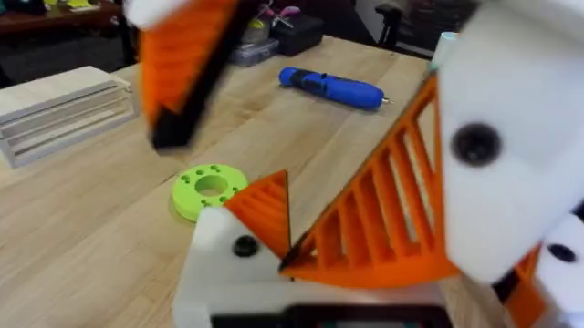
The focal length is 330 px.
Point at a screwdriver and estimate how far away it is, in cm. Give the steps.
Position in the image: (351, 92)
Edges: (332, 99), (338, 77)
Span in pixels = sqrt((338 - 332)^2 + (99 - 77)^2) = 23 px
Real span ≈ 4.1 cm
Depth = focal length * real span / span in pixels = 330 * 4.1 / 23 = 58.8 cm
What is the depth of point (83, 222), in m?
0.35
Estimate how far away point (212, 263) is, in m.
0.10
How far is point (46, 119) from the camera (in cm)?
44.4
